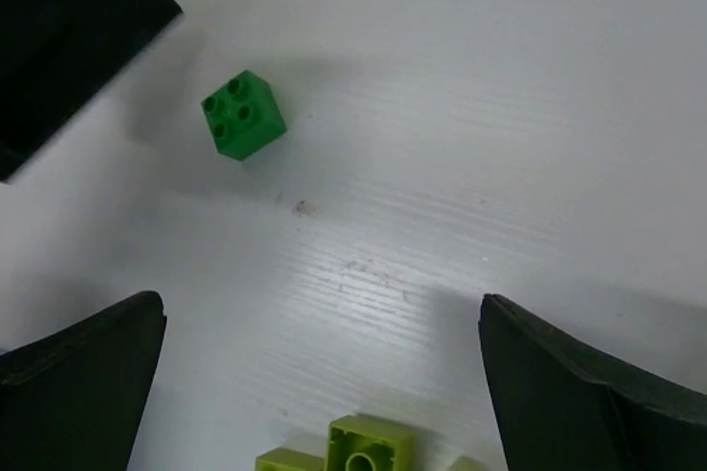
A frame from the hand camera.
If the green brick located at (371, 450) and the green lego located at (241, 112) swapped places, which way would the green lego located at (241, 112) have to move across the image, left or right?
right
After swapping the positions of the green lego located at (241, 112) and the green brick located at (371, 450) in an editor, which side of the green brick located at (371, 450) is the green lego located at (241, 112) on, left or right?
right
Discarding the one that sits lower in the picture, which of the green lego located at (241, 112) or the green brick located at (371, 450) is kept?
the green lego
